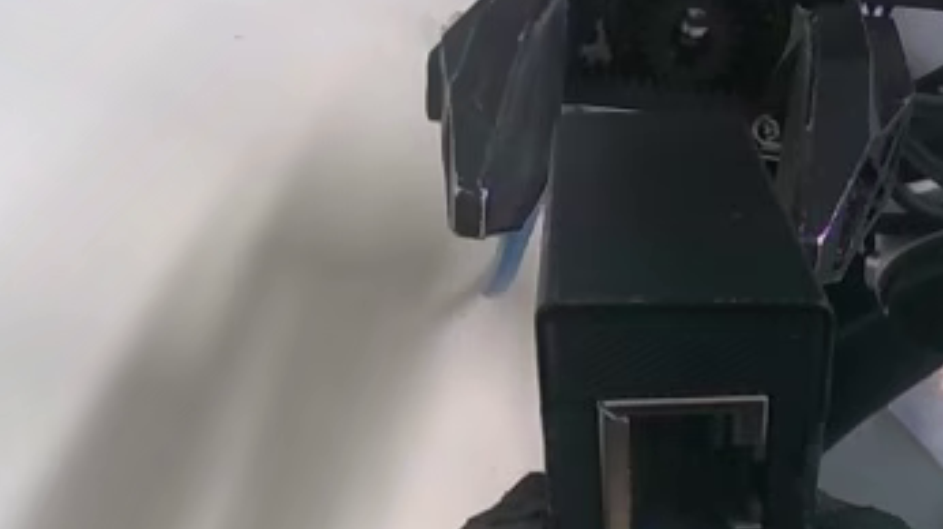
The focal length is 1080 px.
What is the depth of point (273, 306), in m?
0.296
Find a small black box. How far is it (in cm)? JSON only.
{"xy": [682, 325], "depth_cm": 7.7}
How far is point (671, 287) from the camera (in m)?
0.078
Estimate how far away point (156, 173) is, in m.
0.306
